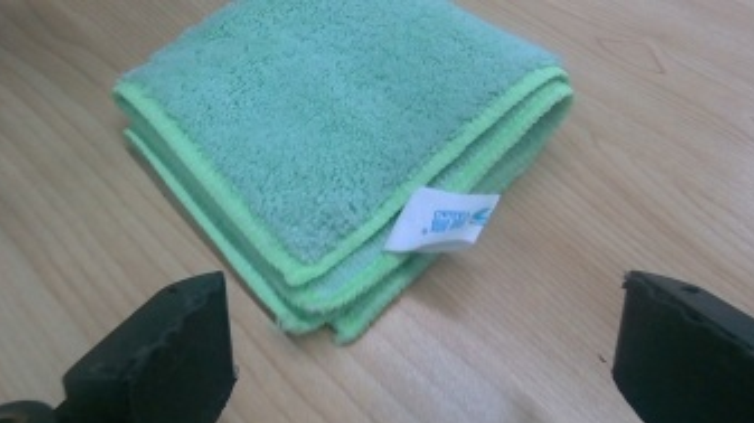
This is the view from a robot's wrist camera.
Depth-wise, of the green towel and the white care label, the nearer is the white care label.
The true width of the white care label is 1.7 cm.
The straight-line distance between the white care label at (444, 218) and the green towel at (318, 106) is 6.1 cm.
